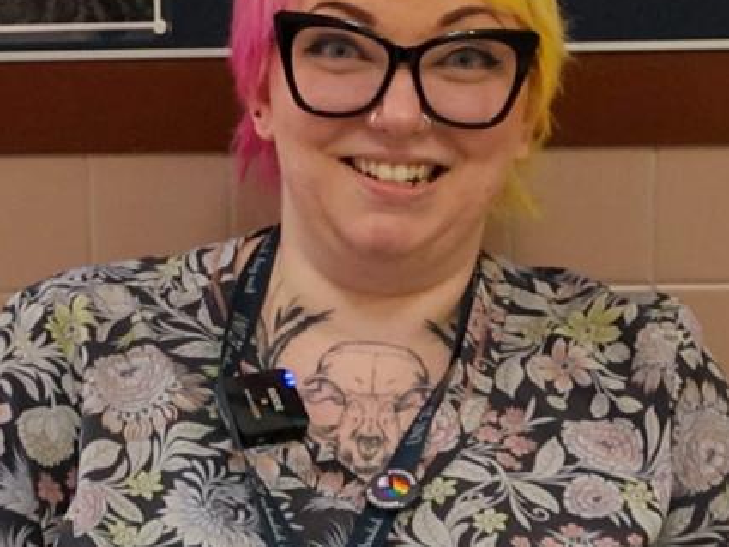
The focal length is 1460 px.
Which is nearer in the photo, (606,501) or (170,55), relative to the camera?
(606,501)

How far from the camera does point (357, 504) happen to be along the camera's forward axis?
1.21 meters

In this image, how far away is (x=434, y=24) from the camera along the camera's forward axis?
119cm

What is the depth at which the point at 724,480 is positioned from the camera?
1.29m

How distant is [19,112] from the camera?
1.49 meters

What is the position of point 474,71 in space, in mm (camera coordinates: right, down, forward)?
(91, -168, 1208)

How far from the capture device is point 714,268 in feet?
5.13

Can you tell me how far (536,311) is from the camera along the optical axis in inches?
52.4

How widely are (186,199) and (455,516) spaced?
502 mm

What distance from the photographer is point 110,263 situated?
1.41m

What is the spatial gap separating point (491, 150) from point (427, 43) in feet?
0.36

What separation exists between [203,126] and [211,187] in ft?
0.22

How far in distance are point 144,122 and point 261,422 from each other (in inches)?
16.7

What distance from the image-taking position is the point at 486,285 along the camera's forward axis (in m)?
1.34

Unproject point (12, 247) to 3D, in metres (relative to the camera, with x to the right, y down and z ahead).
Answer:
(-0.38, -0.03, 1.54)

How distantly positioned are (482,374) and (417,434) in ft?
0.28

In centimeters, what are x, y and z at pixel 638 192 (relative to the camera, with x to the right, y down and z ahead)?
(29, -9, 155)

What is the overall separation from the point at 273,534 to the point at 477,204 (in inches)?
12.7

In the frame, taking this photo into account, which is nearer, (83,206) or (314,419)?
(314,419)

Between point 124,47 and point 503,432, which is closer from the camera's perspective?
point 503,432

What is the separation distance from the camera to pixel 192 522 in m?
1.19
